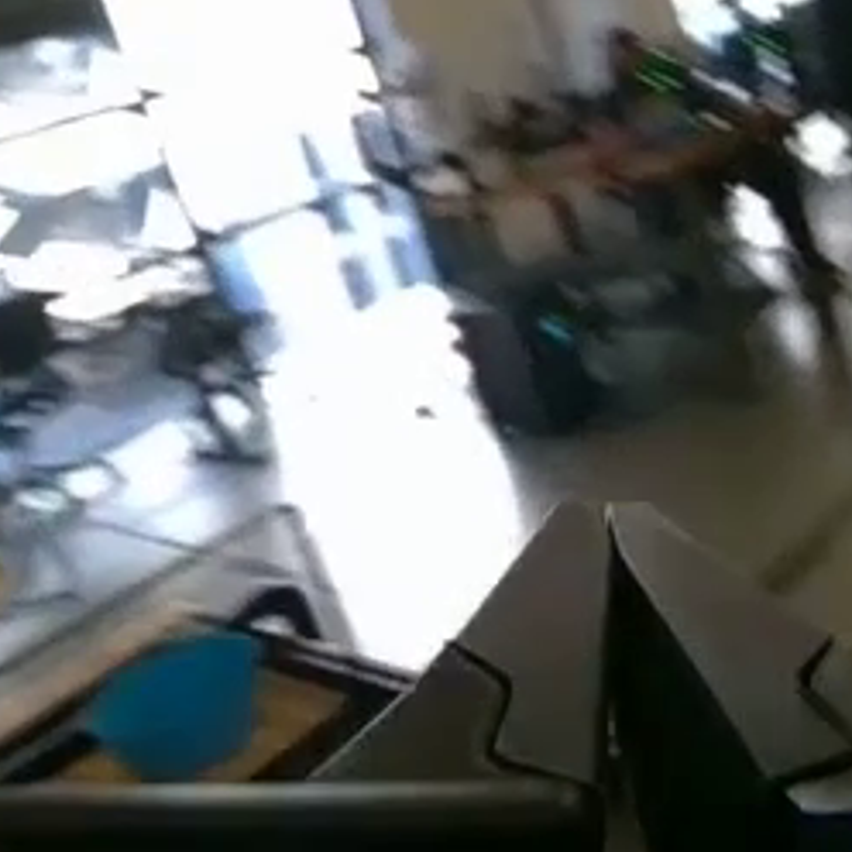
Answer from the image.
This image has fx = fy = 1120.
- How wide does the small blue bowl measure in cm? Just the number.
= 10.2
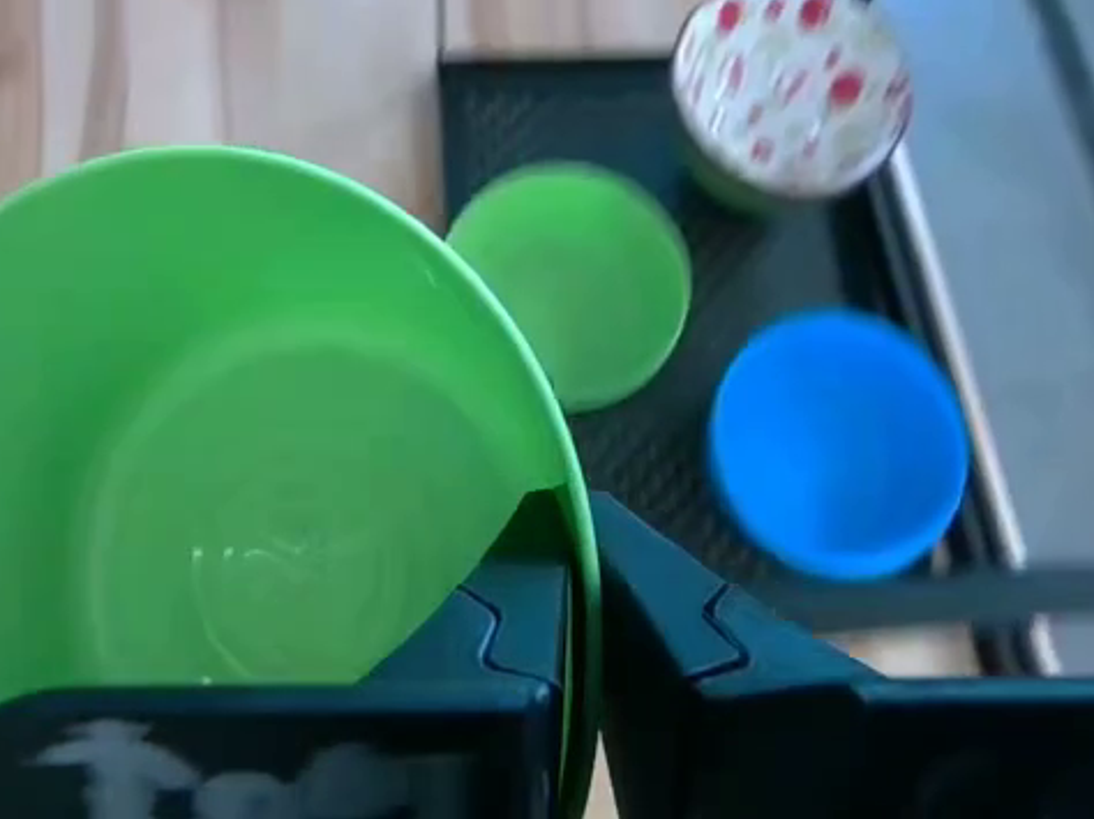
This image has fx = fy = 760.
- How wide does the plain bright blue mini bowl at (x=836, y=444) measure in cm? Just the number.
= 11.9
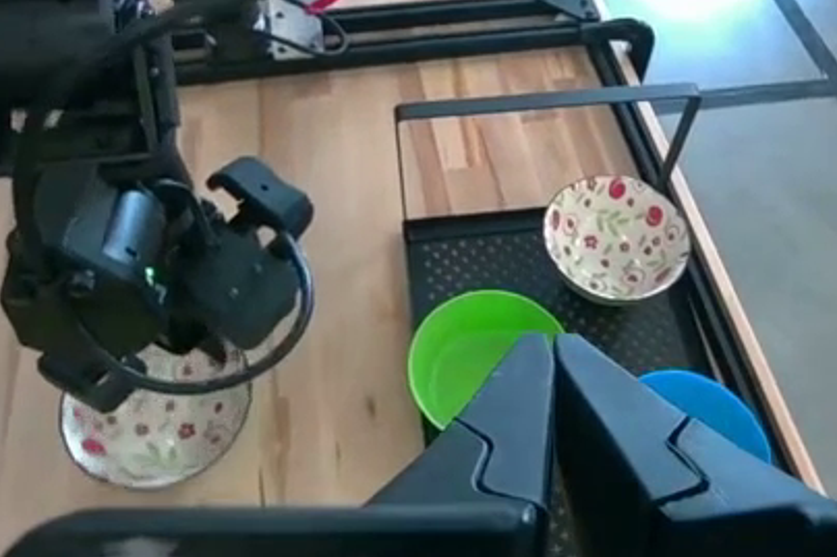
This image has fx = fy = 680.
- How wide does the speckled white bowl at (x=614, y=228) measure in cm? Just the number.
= 11.5
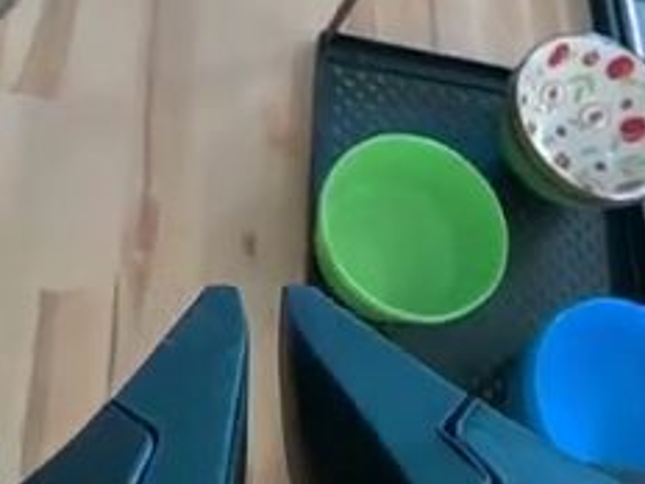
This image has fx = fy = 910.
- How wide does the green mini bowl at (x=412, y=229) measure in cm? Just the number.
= 11.5
